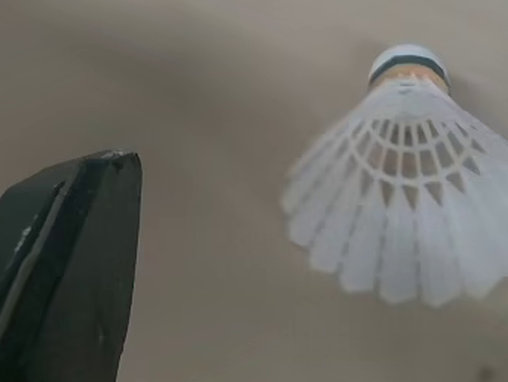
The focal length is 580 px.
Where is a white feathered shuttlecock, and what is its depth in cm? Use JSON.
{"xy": [407, 202], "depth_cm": 16.9}
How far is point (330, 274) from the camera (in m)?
0.153
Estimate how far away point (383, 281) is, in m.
0.152
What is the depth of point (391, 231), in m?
0.163
